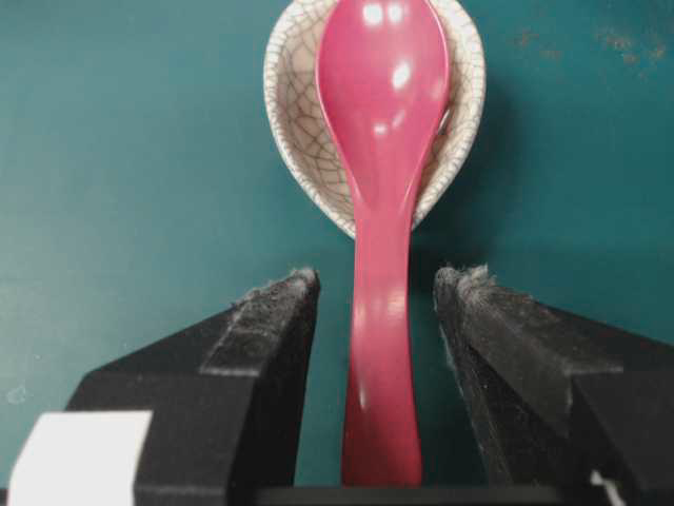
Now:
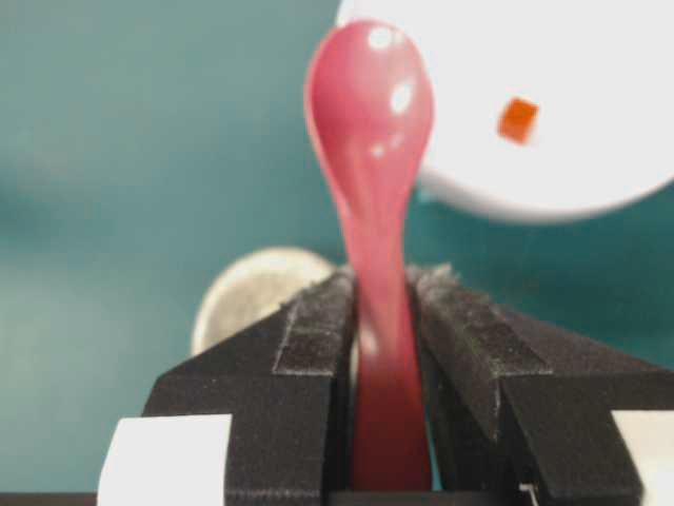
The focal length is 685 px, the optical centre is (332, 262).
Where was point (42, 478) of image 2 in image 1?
[79, 267]
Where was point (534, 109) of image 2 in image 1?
out of view
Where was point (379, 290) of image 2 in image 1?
moved
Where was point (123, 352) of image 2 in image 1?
[174, 123]
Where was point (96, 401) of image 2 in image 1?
[143, 178]
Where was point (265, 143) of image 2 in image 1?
out of view
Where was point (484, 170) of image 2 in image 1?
out of view
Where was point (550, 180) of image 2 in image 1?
out of view
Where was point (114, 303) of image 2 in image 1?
[158, 69]
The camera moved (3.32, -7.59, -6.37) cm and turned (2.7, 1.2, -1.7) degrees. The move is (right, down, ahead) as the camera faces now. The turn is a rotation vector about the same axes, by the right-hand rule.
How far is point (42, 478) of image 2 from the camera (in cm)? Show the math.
Same point in image 1: (79, 267)
Lens distortion: small
With the camera's turn undone = (79, 267) rotated by (-2.7, -1.2, 1.7) degrees = (62, 292)
Shift in y = 292 - 478 = -186 px
Pixels from centre = 292 - 262 = 30 px
Depth = (focal length * move down - pixels from centre * move ahead) / shift = (685 * (-7.59) - 30 * (-6.37)) / (-186) = (-5199.15 - (-191.1)) / (-186) = -5008.05 / (-186) = 26.9 cm
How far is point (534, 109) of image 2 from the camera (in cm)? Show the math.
Same point in image 1: out of view, so can't triangulate
Depth: about 31.7 cm
